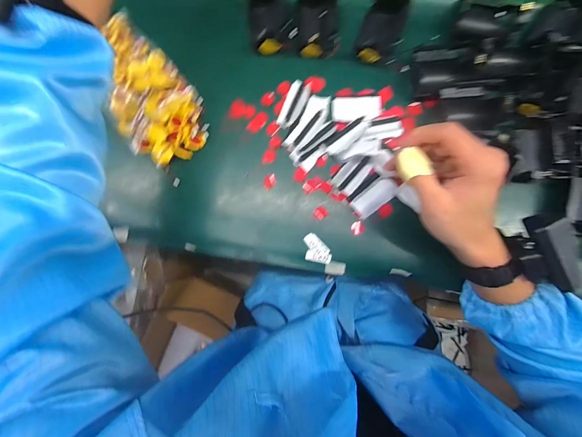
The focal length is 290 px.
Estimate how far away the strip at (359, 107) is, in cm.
37.2
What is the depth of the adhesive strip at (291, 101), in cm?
37.9
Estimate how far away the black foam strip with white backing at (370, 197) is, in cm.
36.0
